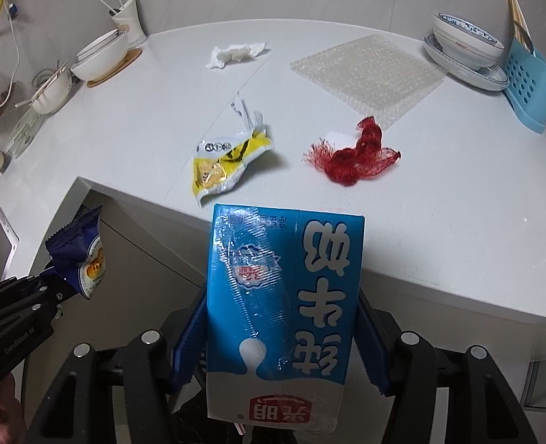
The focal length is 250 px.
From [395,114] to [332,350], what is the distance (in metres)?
0.287

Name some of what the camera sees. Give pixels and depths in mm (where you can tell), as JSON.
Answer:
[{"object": "white table", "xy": [460, 213], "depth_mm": 200}, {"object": "bubble wrap sheet", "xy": [366, 69], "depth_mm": 312}, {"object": "crumpled tissue", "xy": [233, 54], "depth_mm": 346}, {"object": "yellow wrapper", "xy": [228, 160], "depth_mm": 229}, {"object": "red mesh net", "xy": [353, 155]}]

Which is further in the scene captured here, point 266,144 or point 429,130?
point 429,130

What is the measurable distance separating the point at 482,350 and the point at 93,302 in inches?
22.62

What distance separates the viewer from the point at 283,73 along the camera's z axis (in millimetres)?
334

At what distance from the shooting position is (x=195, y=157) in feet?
0.814

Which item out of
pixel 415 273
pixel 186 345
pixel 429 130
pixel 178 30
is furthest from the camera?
pixel 178 30

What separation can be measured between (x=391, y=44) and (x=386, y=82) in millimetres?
154

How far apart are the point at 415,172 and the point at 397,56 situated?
0.266 meters

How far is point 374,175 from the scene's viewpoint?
0.216m

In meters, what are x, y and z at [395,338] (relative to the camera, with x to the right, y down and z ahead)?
(0.043, 0.041, 0.074)

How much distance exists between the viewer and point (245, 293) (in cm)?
9.8

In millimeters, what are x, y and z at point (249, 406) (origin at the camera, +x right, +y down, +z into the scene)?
(-12, 84, 92)

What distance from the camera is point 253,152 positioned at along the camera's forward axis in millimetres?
208

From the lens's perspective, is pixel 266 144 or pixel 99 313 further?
pixel 99 313

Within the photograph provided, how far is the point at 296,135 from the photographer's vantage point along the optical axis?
266 millimetres

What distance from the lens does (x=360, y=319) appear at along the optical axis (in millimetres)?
91

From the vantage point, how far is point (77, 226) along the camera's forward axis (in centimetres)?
13.8
